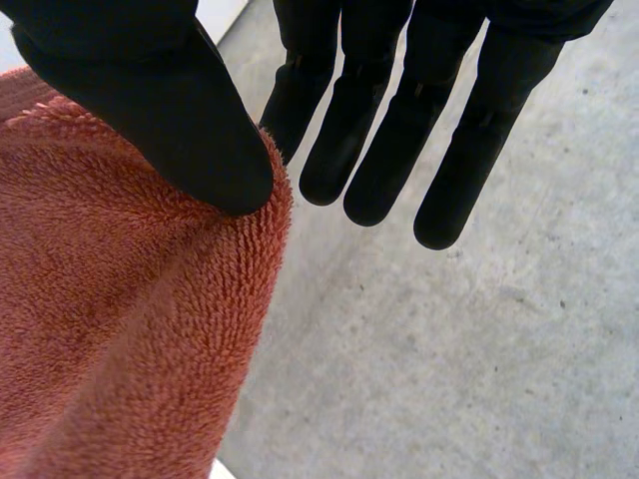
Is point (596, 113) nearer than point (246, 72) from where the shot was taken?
Yes

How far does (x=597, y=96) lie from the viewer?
2.307 ft

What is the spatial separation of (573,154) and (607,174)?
0.06 metres

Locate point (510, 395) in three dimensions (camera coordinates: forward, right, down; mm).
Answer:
(636, 317, 260)

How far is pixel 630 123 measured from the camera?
67.8 centimetres

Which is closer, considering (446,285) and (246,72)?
(446,285)

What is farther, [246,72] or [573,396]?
[246,72]

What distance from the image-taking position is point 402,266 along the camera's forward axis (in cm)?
73.3

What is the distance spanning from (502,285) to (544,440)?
9.68 inches

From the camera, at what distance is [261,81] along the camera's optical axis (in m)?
0.92

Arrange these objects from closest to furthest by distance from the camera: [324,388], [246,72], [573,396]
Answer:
[573,396] < [324,388] < [246,72]

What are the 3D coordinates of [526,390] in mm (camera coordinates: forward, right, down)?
(631, 340, 250)

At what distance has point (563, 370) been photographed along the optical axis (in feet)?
2.04

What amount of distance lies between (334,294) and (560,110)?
1.769 ft

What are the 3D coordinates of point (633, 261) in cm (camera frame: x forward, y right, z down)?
(62.9, 51.3, 4.1)

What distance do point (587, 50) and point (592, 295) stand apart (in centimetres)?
45.8

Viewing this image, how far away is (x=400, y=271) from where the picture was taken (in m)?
0.73

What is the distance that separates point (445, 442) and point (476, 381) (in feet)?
0.37

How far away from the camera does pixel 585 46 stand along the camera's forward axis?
730mm

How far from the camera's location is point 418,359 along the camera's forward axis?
2.258 feet

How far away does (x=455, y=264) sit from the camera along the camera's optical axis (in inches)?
27.82

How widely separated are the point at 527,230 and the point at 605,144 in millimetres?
203

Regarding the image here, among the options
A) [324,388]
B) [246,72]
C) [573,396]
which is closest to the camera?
[573,396]
